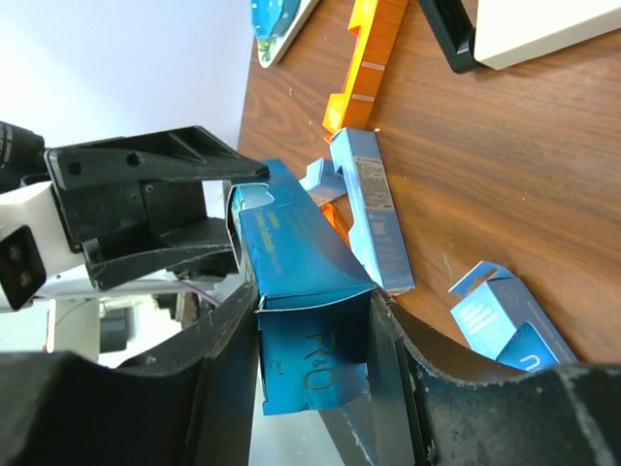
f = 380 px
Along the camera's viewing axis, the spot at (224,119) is 780 mm out.
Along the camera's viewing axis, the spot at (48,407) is 35 mm out.
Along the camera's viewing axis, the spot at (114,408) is 45 mm out.
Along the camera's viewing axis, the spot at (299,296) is 120 mm out.
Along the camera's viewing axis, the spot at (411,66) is 332 mm out.
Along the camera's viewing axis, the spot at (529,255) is 240 mm out.
